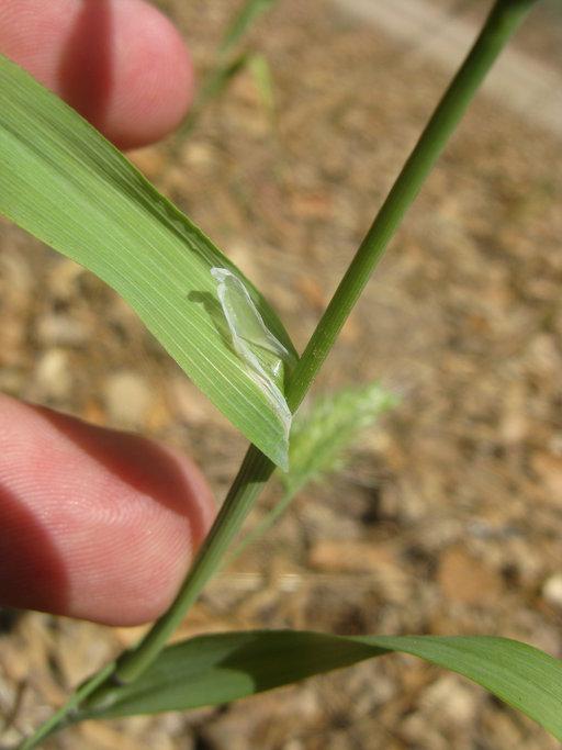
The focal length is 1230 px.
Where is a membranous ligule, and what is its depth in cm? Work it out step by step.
Location: (255, 340)
Opposite edges: (220, 268), (288, 433)
Apparent span = sqrt((288 - 220)^2 + (433 - 268)^2) = 178 px
Actual span ≈ 1.4 cm
Depth = focal length * actual span / apparent span = 1230 * 1.4 / 178 = 9.7 cm
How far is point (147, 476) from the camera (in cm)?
12.1
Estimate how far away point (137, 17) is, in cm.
13.3
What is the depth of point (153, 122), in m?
0.14
